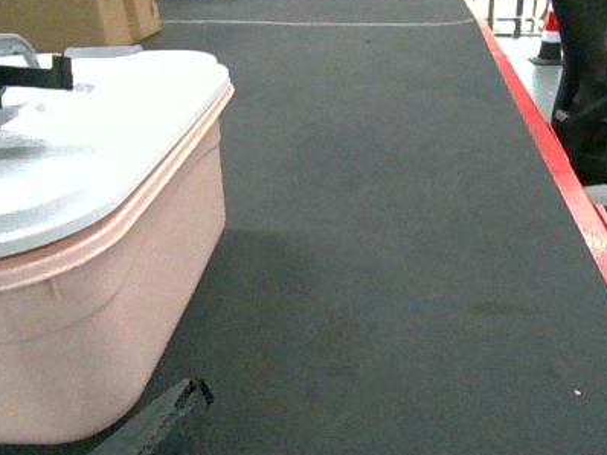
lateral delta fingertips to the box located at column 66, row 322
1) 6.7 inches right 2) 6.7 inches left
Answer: 2) 6.7 inches left
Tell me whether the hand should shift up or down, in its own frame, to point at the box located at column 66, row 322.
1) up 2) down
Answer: 2) down
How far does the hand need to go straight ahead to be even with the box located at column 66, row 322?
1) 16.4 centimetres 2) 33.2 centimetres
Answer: 1) 16.4 centimetres
